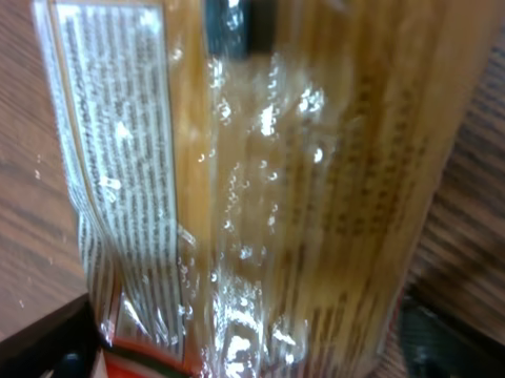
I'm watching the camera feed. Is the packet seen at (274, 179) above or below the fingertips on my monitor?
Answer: Above
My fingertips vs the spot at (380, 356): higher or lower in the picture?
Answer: Higher
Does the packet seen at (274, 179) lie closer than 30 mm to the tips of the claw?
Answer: No
